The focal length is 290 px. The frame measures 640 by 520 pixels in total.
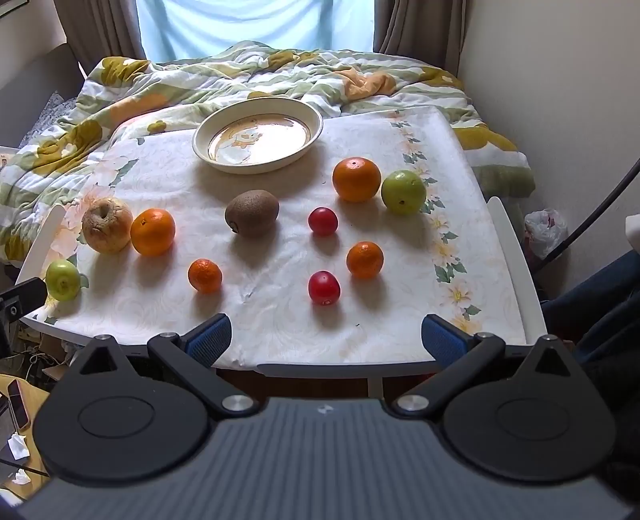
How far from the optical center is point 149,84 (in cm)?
82.6

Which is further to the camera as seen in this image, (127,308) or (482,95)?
(482,95)

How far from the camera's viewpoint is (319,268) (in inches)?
12.09

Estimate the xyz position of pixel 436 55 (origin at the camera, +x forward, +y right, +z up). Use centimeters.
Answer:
(122.3, 57.8, 97.6)

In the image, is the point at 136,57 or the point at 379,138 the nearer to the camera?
the point at 379,138

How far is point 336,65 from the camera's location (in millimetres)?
988

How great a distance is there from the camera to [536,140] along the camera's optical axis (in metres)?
0.73

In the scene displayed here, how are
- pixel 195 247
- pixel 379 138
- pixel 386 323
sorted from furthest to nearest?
pixel 379 138, pixel 195 247, pixel 386 323

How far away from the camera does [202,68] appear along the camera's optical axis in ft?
2.98

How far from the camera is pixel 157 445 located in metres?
0.04

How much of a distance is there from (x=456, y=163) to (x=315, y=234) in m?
0.24

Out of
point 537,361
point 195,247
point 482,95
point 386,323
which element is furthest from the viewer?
point 482,95

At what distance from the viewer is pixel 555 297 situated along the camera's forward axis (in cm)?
67.4

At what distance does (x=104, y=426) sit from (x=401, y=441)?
5.8 cm

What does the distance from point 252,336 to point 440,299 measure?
187 mm

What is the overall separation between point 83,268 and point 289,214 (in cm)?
29.1

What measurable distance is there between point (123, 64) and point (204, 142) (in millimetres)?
978

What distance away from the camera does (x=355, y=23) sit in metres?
1.26

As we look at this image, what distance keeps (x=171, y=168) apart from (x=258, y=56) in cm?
94.7

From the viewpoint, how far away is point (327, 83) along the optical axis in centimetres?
83.7

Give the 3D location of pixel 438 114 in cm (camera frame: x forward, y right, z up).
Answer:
(47.7, 20.8, 23.9)

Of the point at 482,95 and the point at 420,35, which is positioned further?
the point at 420,35

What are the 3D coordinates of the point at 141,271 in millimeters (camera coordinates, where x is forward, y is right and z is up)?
(301, -213, -30)
